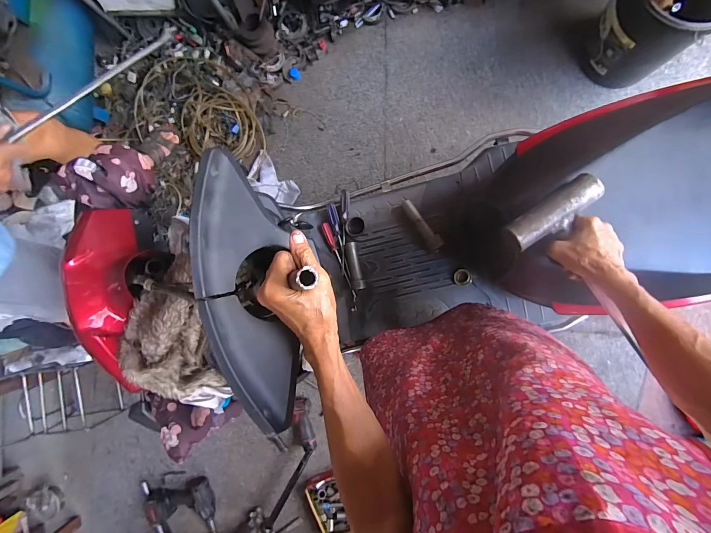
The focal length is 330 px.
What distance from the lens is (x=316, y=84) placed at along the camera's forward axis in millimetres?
1289

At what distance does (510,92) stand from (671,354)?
1137 mm

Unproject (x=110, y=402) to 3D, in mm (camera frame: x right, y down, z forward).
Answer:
(-1089, 606, 1481)

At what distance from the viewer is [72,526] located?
1.394 meters

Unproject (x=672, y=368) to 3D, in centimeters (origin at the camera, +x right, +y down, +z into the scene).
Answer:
(33.6, 10.8, 35.3)

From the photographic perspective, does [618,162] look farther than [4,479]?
No

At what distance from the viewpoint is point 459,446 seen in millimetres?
330

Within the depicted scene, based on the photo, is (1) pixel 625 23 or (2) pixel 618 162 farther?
(1) pixel 625 23

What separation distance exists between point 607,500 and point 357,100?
1.350 meters

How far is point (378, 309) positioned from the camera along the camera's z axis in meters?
0.921

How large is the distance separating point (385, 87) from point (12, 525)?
2328mm

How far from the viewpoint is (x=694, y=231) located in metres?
0.499

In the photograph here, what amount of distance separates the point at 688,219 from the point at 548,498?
561 mm

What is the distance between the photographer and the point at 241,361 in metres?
0.376

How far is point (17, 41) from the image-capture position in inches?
41.08

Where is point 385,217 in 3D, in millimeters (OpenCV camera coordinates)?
(81, -135, 915)

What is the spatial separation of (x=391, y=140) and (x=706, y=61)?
104.0 cm

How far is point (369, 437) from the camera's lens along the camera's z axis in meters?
0.358

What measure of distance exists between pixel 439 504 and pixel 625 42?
1.297 metres

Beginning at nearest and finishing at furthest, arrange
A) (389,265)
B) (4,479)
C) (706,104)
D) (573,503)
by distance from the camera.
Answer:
(573,503) < (706,104) < (389,265) < (4,479)

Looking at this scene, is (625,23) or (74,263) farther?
(625,23)

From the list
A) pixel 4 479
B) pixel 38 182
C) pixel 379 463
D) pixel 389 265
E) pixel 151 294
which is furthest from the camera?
pixel 4 479

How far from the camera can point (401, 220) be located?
2.920 feet
